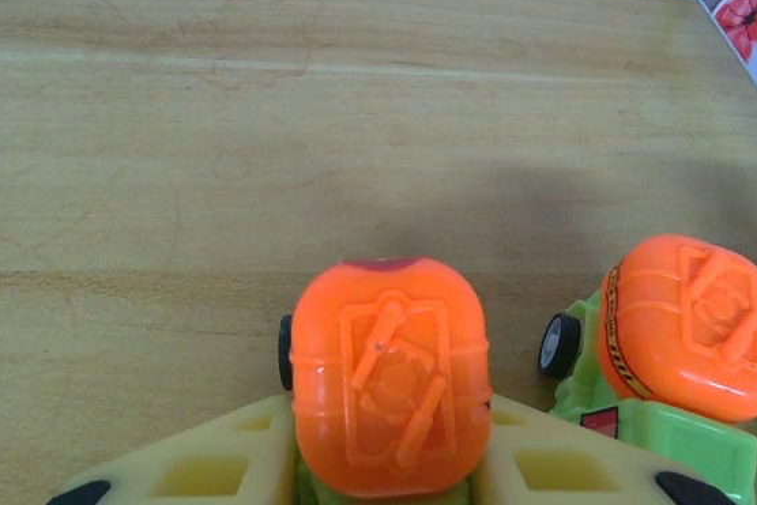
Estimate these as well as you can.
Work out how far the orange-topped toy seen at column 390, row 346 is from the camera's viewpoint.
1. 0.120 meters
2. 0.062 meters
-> 2
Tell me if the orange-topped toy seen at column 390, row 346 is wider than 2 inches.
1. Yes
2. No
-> 2
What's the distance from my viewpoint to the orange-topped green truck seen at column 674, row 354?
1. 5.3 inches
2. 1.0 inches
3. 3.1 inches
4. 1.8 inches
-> 3
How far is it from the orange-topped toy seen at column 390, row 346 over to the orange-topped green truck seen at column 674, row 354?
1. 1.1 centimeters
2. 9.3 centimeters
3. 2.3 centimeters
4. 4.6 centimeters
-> 4
